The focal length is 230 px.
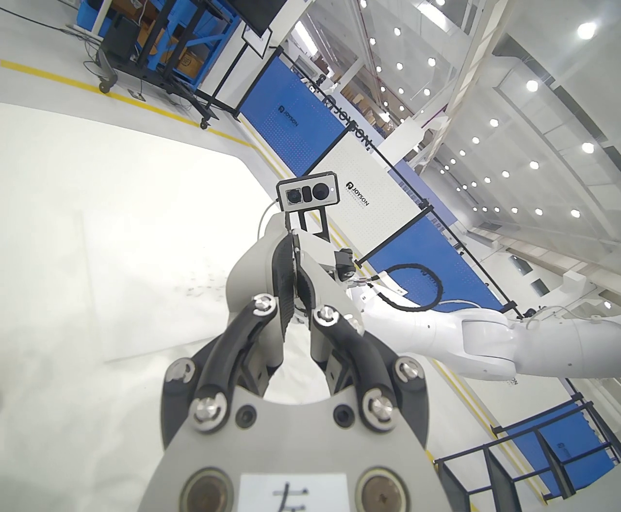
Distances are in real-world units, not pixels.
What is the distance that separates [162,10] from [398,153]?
178.30 inches

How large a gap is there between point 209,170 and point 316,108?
10.018 feet

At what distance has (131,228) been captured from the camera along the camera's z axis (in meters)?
0.32

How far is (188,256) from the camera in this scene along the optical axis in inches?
14.32

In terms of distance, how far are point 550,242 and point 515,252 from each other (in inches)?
28.78

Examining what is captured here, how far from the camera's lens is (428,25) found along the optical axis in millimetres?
3622

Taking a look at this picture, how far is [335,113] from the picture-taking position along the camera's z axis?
9.874ft

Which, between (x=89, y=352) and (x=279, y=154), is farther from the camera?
(x=279, y=154)

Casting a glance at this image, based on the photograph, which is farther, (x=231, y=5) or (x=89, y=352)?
(x=231, y=5)

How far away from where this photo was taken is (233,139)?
112.63 inches

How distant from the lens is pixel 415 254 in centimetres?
300.8

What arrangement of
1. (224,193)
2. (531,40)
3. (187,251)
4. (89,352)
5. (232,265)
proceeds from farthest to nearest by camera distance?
1. (531,40)
2. (224,193)
3. (232,265)
4. (187,251)
5. (89,352)

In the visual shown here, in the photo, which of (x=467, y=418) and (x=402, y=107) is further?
(x=402, y=107)

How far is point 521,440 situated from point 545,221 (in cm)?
443.3

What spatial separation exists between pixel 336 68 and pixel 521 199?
542.5 centimetres

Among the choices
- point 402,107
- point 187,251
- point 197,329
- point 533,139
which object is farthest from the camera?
point 402,107

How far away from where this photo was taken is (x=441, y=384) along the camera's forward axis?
2.92 m

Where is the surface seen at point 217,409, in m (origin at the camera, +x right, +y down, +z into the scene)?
(-0.022, 0.040, 0.058)

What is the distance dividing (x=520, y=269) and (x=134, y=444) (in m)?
6.76

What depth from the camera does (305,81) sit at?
9.894ft

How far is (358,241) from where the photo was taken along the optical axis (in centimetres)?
329.3

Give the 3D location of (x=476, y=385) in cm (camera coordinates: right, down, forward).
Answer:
(245.2, 180.2, 309.7)

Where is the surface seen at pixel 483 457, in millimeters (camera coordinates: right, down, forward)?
(2125, 2354, 2462)
